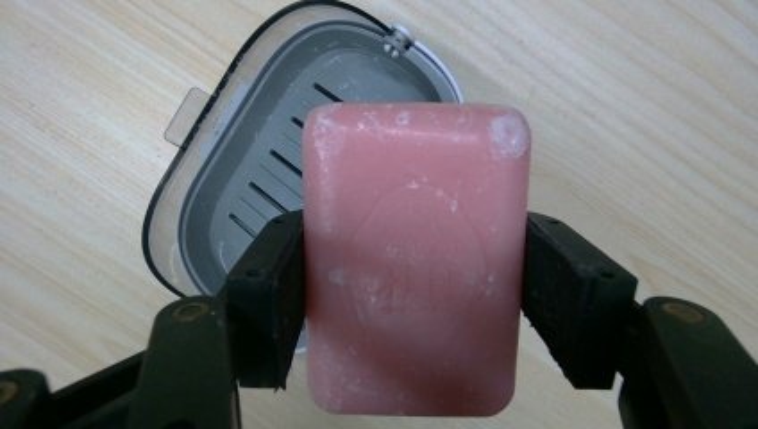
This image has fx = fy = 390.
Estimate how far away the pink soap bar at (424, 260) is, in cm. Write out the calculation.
Physical span ≈ 4.7 cm
Edges: (306, 260), (521, 260)
Span in the image = 521 − 306 = 215 px
Depth = focal length × physical span / span in the image = 390 × 4.7 / 215 = 8.5 cm
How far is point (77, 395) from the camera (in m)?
0.060
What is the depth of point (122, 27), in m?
0.184
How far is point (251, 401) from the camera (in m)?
0.207
